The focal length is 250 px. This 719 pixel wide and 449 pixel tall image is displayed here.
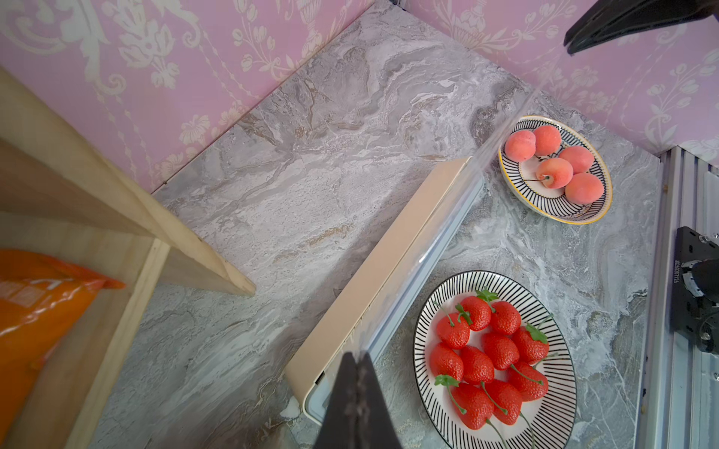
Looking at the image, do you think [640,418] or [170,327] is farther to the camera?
[640,418]

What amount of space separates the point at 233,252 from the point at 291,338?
13.2cm

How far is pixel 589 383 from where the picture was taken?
34.3cm

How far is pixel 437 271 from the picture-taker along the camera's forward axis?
37.2 centimetres

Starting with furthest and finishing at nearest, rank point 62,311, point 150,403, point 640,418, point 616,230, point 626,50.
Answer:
1. point 626,50
2. point 616,230
3. point 640,418
4. point 150,403
5. point 62,311

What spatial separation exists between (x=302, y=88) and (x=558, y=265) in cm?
52.1

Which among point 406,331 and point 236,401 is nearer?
point 236,401

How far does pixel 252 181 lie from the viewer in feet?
1.26

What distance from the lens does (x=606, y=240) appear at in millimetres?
436

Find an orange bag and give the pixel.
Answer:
(38, 311)

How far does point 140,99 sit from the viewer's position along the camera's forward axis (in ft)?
0.96

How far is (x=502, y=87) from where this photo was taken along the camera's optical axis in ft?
1.81

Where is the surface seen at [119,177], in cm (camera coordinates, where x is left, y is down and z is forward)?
(9.8, -1.6, 10.4)

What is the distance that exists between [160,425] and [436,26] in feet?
2.93

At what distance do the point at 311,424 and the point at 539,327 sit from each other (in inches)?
12.19

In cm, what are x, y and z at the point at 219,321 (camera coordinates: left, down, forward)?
(16.8, 11.6, 30.9)

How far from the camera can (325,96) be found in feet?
1.54

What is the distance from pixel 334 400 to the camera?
7.1 cm
